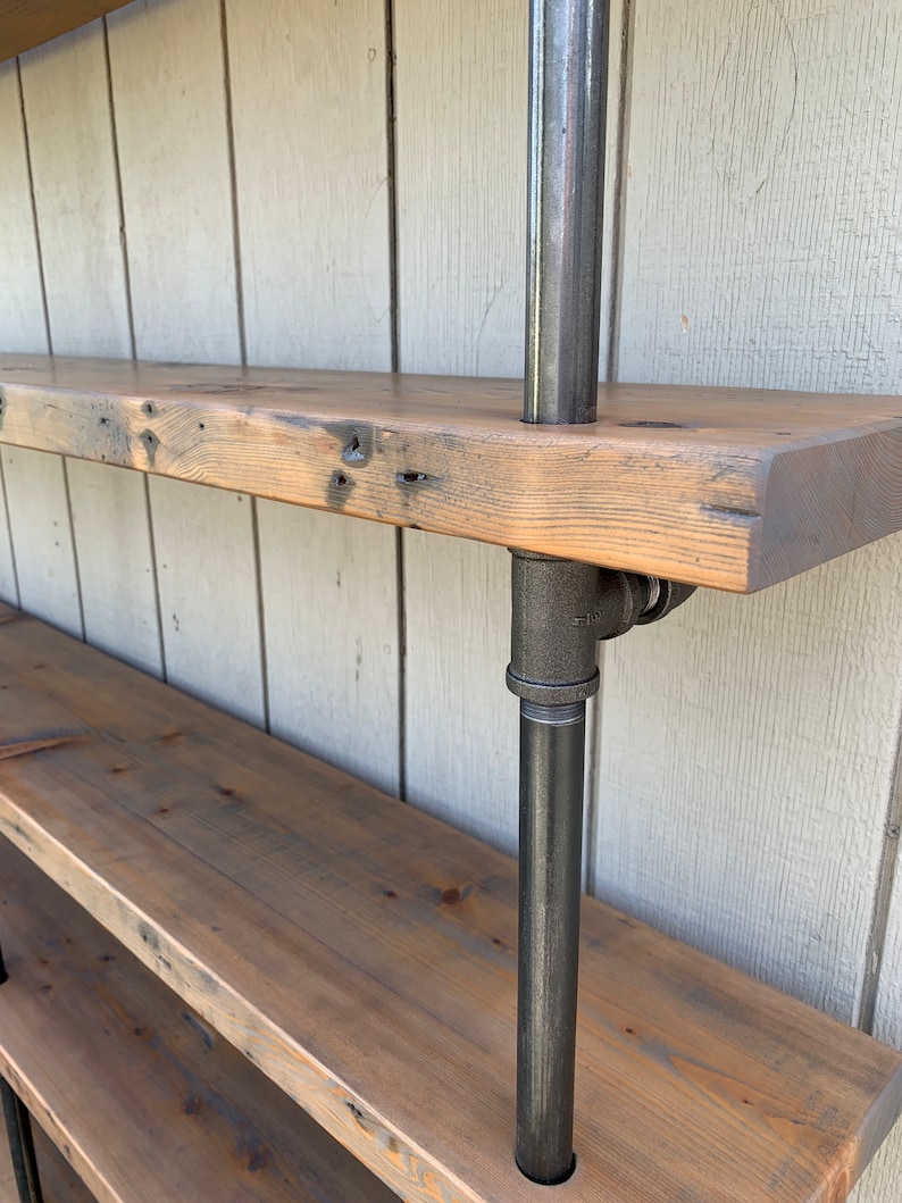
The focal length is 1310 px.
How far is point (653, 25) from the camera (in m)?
0.776
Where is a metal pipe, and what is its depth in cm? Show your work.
Position in the image: (549, 930)
Endpoints: (545, 1179), (552, 707)
Size in pixels = sqrt((552 - 545)^2 + (1179 - 707)^2) = 472 px
Actual size ≈ 23.0 cm
Depth = focal length * actual size / size in pixels = 1310 * 23.0 / 472 = 63.8 cm
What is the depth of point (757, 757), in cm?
81.3
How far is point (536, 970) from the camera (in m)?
0.644
